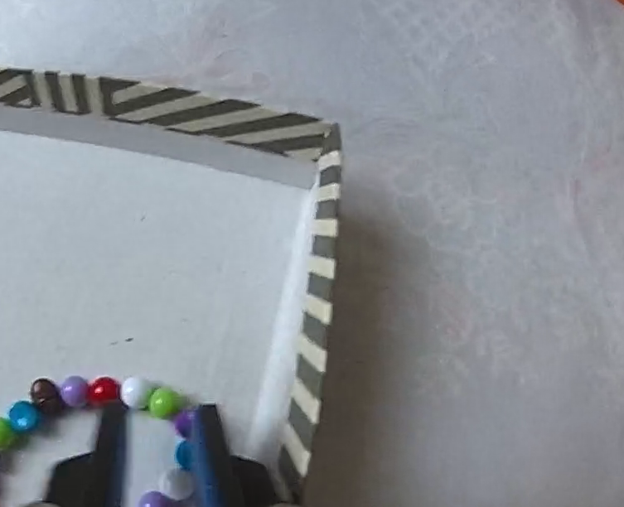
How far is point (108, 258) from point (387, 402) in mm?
106

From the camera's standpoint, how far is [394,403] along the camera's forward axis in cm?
16.6

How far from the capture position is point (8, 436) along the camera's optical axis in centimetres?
12.1

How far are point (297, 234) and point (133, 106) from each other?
7.2 centimetres

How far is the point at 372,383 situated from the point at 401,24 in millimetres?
158

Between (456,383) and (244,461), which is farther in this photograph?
(456,383)

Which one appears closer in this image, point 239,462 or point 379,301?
point 239,462

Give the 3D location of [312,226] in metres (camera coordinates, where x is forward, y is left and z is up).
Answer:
(0.167, 0.000, 0.009)

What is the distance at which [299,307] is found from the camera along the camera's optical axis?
156mm

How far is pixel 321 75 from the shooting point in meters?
0.21

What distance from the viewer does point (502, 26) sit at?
23.2 centimetres

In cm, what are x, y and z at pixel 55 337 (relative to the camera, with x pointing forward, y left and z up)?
(14.4, 8.0, -2.7)

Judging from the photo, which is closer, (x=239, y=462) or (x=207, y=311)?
(x=239, y=462)

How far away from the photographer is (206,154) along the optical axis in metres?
0.18

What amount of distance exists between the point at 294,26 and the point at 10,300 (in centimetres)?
16.0

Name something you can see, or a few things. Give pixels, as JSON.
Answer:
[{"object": "multicoloured bead bracelet", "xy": [10, 427]}]

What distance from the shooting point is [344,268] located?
18.8 cm

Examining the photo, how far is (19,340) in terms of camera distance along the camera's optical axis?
0.462 ft
